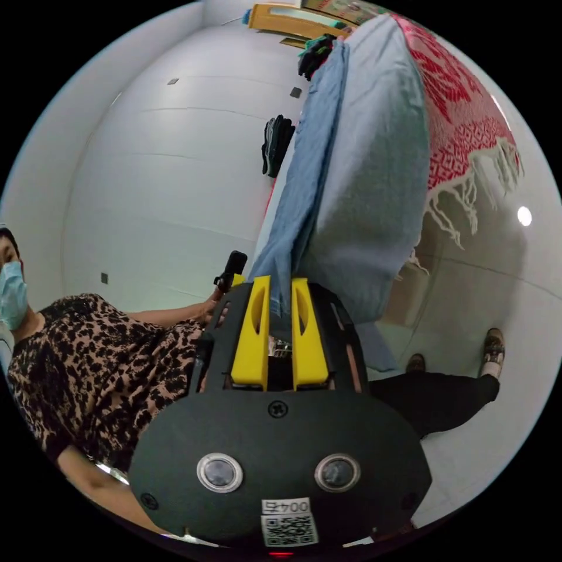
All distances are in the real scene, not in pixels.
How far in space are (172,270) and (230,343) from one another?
1378mm

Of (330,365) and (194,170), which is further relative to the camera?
(194,170)

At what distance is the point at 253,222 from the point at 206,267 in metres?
0.49

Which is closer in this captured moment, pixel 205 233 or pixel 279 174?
pixel 279 174

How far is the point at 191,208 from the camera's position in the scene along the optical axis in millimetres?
1044

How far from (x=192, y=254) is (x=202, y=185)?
543mm

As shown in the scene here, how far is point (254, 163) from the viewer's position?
1.04 metres

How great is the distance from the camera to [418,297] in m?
0.85

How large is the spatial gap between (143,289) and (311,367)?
1.61 m

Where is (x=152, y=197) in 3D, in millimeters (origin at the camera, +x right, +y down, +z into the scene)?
(-1037, -708, 944)

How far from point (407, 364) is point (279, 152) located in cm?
154.6

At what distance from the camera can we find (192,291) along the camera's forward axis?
3.995ft

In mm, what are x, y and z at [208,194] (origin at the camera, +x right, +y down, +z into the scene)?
(-552, -691, 1042)

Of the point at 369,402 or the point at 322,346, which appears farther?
the point at 322,346

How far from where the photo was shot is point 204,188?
3.354 feet

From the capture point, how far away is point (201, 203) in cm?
105.1

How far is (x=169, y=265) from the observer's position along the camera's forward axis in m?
1.12

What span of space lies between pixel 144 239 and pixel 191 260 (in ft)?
1.53

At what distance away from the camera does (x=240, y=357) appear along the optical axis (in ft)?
0.22

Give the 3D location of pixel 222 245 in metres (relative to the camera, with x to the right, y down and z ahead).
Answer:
(-0.456, -0.309, 1.169)

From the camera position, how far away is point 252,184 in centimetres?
108.3

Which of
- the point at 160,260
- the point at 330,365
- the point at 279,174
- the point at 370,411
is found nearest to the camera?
the point at 370,411

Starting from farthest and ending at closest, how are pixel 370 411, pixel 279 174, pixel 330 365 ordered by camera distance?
pixel 279 174 → pixel 330 365 → pixel 370 411
